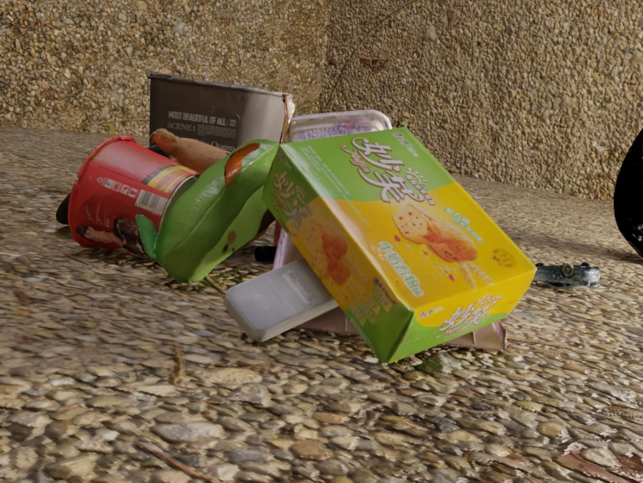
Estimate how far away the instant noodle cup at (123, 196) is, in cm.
90.0
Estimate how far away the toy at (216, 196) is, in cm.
85.8
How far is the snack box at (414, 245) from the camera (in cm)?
71.0
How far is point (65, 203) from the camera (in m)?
1.013
